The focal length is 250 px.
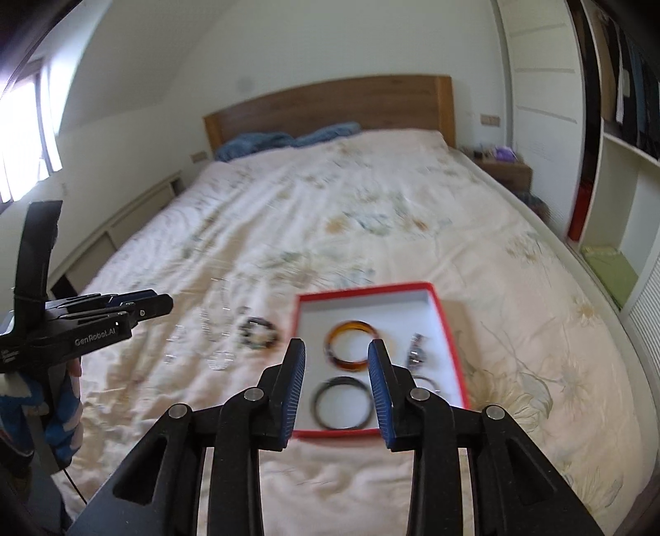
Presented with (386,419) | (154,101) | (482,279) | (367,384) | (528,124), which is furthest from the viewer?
(154,101)

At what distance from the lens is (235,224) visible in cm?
74.6

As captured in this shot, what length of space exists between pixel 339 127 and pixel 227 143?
0.726 metres

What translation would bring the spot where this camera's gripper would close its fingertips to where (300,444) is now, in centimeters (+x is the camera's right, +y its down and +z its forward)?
(-4.1, 14.5, 11.0)

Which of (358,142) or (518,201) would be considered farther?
(358,142)

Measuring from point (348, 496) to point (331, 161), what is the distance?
1208 mm

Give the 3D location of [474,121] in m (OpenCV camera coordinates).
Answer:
(1.033, -1.193, 1.409)

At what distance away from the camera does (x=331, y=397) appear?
0.293 m

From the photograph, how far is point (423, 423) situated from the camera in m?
0.064

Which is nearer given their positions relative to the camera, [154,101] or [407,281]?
[407,281]

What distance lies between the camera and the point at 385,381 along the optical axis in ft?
0.288

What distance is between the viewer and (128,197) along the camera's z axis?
1342 mm

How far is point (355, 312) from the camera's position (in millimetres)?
388

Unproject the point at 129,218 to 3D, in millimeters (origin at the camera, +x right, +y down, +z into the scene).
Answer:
(-1526, -462, 1381)

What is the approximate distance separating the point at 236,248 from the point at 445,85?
1.710 meters

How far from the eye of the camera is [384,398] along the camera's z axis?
81mm

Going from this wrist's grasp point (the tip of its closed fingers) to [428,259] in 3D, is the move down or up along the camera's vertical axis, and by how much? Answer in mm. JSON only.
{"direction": "up", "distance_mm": 77}

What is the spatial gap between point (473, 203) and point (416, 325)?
18.75 inches

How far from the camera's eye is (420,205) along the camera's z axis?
0.650 m

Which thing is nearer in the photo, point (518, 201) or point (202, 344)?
point (202, 344)

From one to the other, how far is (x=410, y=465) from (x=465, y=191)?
29.92 inches

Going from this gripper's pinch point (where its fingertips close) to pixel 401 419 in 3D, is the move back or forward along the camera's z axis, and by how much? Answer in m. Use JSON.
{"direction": "back", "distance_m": 0.059}

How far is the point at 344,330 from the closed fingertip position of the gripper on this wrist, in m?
0.238

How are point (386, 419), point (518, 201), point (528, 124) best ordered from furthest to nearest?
point (528, 124)
point (518, 201)
point (386, 419)

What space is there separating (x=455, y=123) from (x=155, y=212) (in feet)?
7.989

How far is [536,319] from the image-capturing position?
29.5cm

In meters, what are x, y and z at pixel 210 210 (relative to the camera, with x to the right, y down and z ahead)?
(-0.501, -0.280, 0.899)
